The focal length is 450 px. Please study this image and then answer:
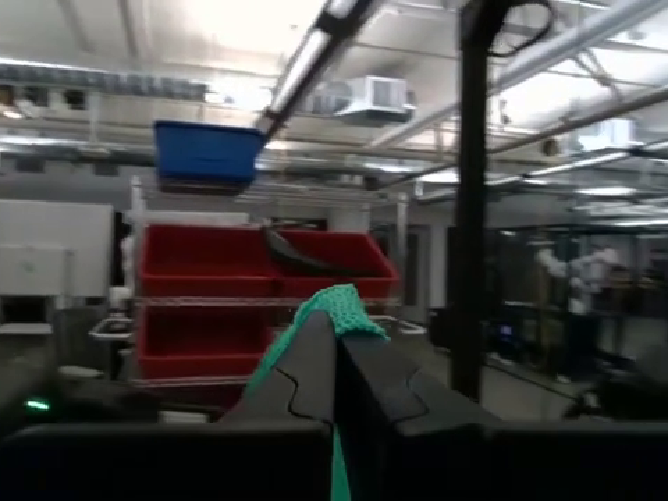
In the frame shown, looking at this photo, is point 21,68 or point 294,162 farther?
point 294,162

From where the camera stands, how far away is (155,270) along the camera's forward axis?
1.834 meters

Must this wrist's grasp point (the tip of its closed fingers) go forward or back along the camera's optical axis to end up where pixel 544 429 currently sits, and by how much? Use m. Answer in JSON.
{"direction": "back", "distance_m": 0.073}

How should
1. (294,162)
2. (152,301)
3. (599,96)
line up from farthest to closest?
(294,162)
(599,96)
(152,301)

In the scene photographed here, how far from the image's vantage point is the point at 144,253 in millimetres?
1836

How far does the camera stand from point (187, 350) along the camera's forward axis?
184.8cm

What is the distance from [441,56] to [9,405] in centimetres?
388.6

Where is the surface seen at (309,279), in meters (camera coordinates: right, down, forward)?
(-0.112, 0.125, 1.966)

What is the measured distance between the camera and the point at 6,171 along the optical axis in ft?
14.527

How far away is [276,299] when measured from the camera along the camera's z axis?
1946 mm

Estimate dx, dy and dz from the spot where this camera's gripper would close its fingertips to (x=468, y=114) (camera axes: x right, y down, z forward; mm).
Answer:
(185, -209, 538)

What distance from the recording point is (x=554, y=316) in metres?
5.298

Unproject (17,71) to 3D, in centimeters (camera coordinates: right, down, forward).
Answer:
(-246.6, -139.6, 328.1)

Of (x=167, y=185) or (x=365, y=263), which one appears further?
(x=365, y=263)

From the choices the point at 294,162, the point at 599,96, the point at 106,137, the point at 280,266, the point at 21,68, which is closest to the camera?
the point at 280,266

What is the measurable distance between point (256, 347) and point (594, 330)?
446.5 cm

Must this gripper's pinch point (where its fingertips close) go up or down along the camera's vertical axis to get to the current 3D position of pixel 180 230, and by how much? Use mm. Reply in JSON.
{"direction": "up", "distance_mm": 114}

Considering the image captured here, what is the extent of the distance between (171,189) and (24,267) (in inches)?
130.72

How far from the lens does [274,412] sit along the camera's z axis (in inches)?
2.34

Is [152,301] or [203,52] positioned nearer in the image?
[152,301]

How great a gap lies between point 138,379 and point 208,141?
99.6 cm

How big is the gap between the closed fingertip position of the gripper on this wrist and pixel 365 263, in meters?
2.121

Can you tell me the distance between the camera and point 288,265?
2.019 m

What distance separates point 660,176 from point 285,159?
4.102 metres

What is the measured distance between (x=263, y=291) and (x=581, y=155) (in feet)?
12.977

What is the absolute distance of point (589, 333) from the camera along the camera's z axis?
16.755 feet

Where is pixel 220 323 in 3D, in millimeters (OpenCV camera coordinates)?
(-509, 326, 1971)
